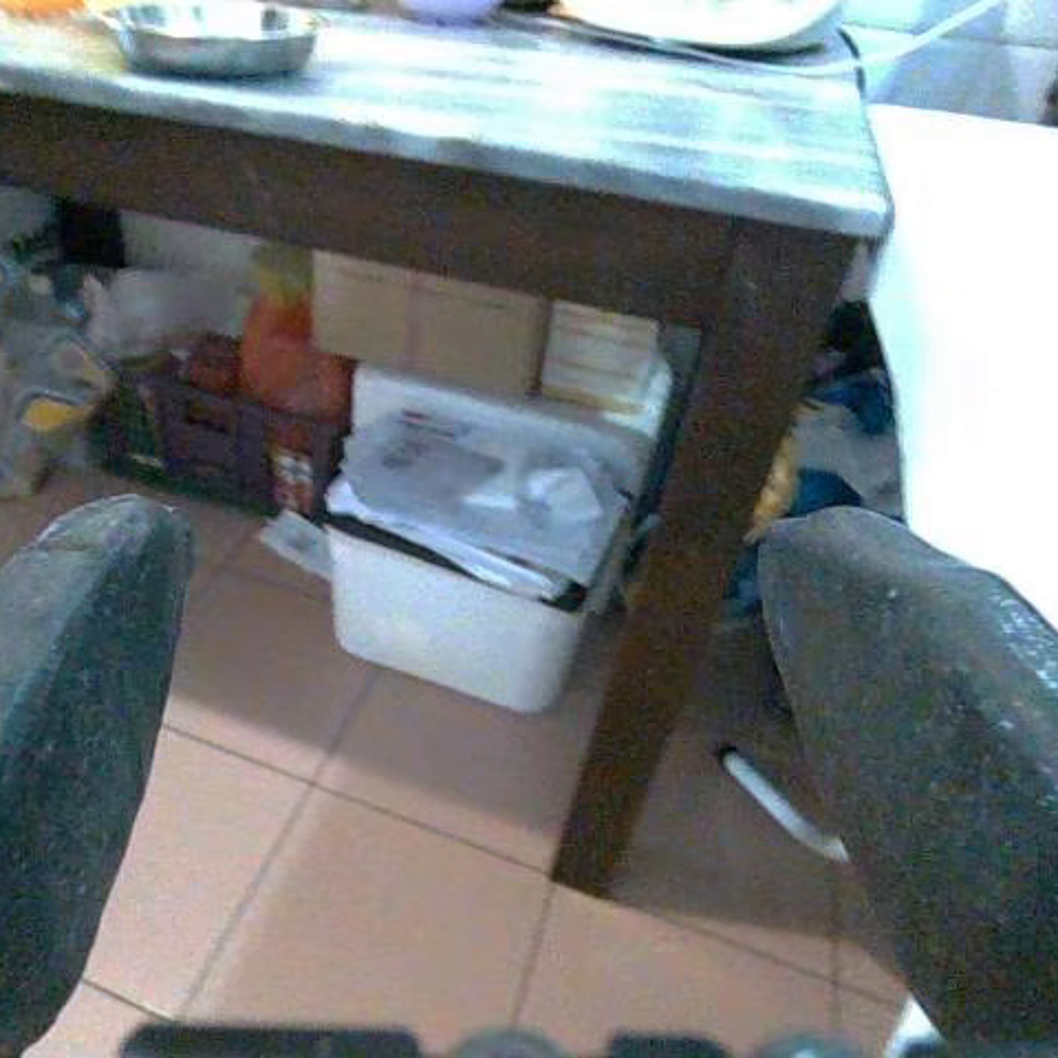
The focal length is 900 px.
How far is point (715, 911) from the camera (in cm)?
85.5
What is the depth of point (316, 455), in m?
1.220
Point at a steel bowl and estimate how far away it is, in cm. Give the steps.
Location: (197, 38)
Edge pixels: (117, 38), (314, 38)
Size in the image = 314 − 117 = 197 px
Real size ≈ 12.5 cm
Distance = focal length × real size ÷ size in the image = 900 × 12.5 ÷ 197 = 57.1 cm
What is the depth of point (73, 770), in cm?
6.8
